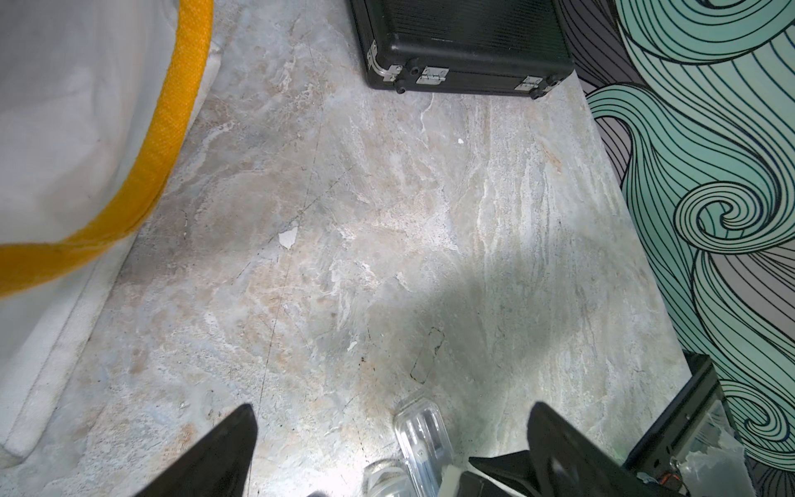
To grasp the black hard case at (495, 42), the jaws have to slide right.
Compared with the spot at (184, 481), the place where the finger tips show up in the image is higher.
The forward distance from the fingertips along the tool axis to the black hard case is 33.8 centimeters.
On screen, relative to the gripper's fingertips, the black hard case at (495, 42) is higher.
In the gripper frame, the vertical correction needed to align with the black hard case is 14.9 centimeters up.
